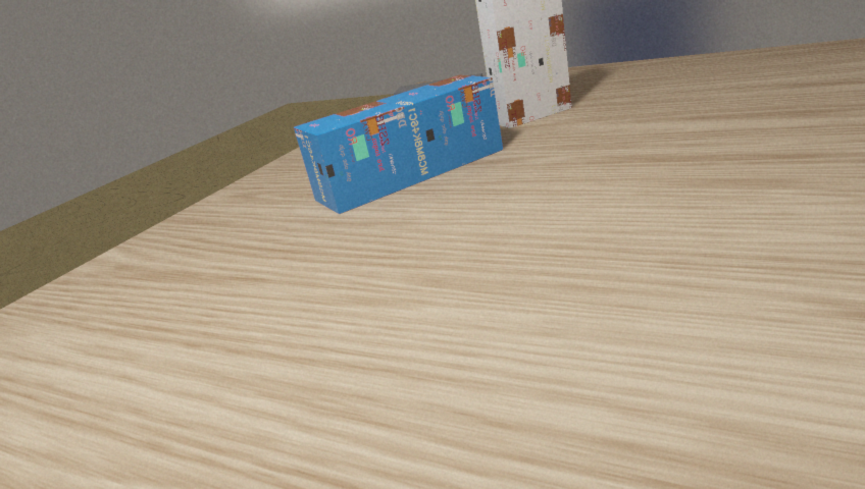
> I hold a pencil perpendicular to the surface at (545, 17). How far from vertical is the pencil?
90°
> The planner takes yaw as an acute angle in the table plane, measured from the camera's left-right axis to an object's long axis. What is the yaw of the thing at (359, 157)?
32°
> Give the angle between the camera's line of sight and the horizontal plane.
25°
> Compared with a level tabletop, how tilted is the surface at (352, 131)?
90°
